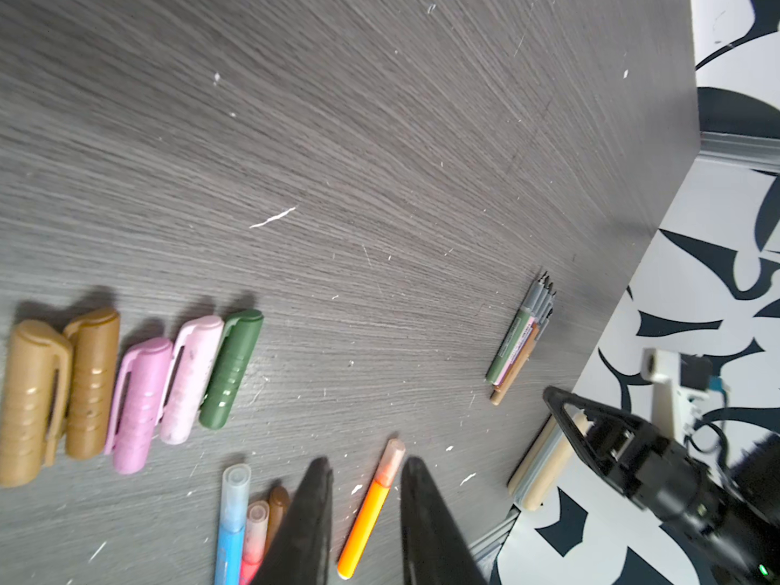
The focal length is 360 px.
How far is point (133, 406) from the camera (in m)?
0.15
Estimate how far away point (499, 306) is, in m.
0.35
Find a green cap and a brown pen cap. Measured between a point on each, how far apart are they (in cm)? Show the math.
Green cap: at (244, 323), depth ≈ 16.8 cm
Brown pen cap: at (94, 330), depth ≈ 13.0 cm
Gap in the image plane ≈ 4.2 cm
Depth gap = 16.8 - 13.0 = 3.8 cm
Distance = √(gap in the image plane² + depth gap²) = √(4.2² + 3.8²) = 5.7 cm
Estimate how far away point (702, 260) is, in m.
0.62
